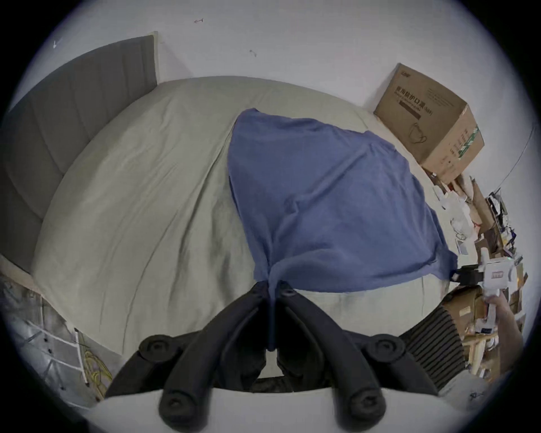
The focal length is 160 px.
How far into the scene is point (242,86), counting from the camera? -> 568mm.
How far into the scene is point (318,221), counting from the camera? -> 245mm.
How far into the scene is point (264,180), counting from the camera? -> 270mm.
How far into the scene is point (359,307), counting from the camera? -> 206mm.
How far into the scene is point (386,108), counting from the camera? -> 752mm.
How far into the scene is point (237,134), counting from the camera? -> 331mm.
